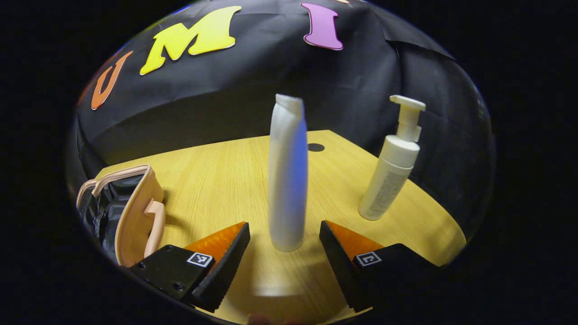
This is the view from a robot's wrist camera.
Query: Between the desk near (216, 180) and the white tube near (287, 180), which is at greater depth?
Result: I'd go with the desk.
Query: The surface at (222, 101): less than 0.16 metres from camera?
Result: no
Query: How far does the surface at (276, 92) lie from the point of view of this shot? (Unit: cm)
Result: Looks like 35.7 centimetres.
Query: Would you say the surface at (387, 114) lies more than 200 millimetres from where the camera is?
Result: yes
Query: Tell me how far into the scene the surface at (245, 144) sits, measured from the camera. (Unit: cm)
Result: Depth: 39.1 centimetres.
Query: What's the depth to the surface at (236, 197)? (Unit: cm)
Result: Depth: 21.4 centimetres.
